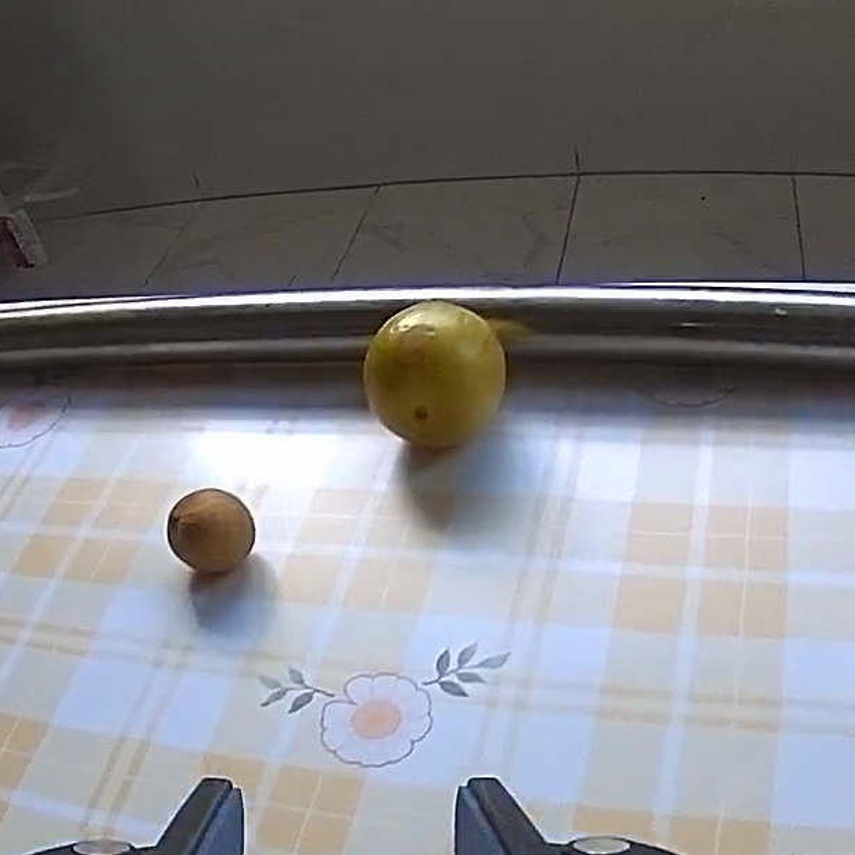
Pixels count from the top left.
Estimate, in the real 3D scene, the distance from the long metal pipe at (748, 330) to the yellow round fruit at (433, 373). Measure in inches. Format: JSON
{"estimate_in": 4.3}

Wider than 0.7 in? I mean the yellow round fruit at (433, 373). Format: JSON
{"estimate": true}

Camera-to-yellow round fruit at (433, 373) range in inches? Format: JSON
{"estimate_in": 12.6}

